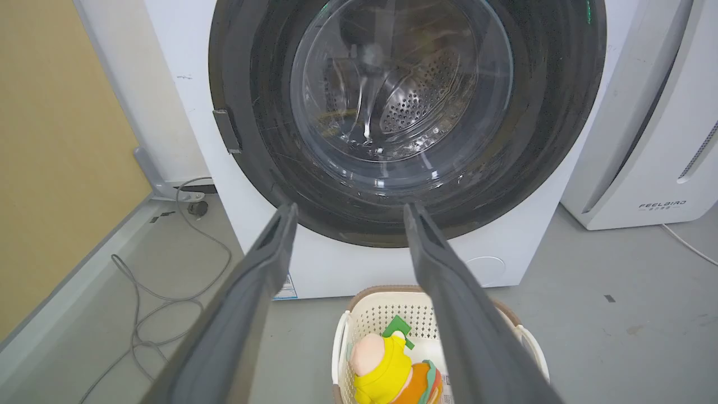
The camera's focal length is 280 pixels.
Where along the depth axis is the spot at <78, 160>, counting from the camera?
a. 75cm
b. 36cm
a
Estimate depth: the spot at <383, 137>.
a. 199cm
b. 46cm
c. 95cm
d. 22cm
b
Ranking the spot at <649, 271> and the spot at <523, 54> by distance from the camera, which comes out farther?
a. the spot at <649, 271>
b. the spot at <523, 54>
a
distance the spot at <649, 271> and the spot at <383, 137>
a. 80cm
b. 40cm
a
